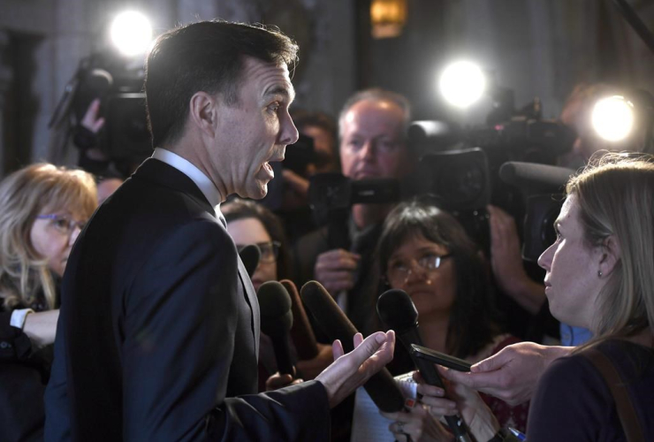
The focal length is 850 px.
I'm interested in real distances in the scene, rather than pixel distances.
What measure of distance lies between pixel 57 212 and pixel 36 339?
1.68ft

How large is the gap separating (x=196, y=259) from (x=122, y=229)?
15 cm

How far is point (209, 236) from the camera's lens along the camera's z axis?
128cm

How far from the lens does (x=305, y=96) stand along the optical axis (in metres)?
4.76

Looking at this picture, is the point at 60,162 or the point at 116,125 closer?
the point at 116,125

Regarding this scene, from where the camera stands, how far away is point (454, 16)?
5031mm

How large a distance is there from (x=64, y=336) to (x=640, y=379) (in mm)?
891

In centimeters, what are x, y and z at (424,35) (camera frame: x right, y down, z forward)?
(64, -122, 561)

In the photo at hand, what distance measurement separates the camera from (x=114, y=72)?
140 inches

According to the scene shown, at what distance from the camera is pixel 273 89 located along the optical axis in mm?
1454

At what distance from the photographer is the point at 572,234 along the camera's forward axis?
4.85ft

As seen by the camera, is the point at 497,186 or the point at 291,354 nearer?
the point at 291,354

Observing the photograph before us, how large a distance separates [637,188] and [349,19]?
12.3 feet

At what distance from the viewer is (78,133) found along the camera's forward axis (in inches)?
134

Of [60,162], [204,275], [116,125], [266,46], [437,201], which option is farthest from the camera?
[60,162]

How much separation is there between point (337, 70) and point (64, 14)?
1517 mm

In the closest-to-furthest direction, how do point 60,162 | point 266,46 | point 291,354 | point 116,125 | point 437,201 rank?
point 266,46, point 291,354, point 437,201, point 116,125, point 60,162

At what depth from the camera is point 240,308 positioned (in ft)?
4.55

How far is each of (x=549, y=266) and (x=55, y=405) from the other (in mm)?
909

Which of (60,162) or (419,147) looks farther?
(60,162)

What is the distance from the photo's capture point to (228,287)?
128cm

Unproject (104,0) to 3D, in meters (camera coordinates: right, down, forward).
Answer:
(-1.20, -1.19, 4.60)

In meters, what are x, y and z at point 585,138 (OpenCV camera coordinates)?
(0.80, -0.26, 2.65)
